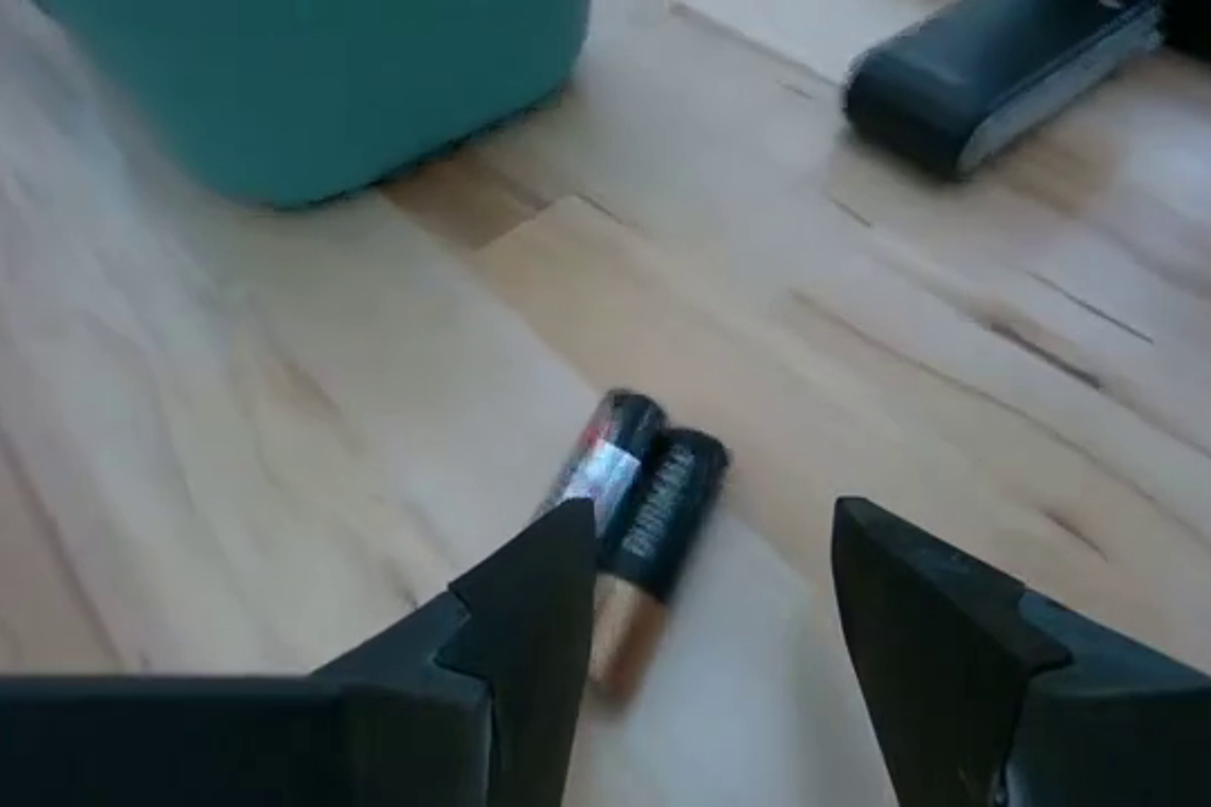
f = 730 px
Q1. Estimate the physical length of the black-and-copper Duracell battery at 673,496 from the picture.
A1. 4.8 cm

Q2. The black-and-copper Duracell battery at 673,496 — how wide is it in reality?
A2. 1.3 cm

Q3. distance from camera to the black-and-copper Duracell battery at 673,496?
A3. 13.0 cm

